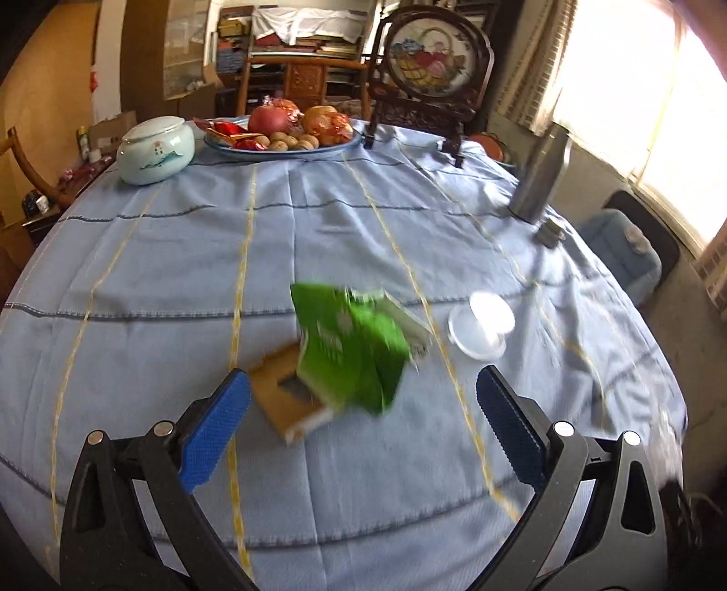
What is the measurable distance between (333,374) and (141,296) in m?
0.19

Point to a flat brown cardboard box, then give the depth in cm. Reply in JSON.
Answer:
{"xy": [282, 396], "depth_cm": 16.0}

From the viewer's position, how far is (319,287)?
0.15 m

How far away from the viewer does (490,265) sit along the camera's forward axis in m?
0.31

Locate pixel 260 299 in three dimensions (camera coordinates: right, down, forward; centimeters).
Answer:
(-8.3, 0.6, 21.5)

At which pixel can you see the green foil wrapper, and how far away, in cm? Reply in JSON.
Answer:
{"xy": [350, 346], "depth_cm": 13.1}

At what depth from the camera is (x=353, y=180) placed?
39.6cm

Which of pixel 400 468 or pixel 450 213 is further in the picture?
pixel 450 213

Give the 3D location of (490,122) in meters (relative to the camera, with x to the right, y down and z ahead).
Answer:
(0.784, -1.047, 1.369)

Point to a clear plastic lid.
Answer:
[482,328]

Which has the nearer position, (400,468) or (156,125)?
(400,468)

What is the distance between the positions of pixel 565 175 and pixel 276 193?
1.38 meters

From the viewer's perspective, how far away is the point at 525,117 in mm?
1003

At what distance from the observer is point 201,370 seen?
163 mm

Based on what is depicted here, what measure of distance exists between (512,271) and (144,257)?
1.365 feet

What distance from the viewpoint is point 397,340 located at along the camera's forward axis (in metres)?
0.12

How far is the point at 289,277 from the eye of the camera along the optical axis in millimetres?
237

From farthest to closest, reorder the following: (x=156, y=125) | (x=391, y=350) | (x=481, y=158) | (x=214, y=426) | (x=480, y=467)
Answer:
(x=481, y=158)
(x=156, y=125)
(x=480, y=467)
(x=391, y=350)
(x=214, y=426)

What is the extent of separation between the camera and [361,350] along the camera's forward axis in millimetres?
125

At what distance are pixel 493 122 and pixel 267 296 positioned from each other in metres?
1.78
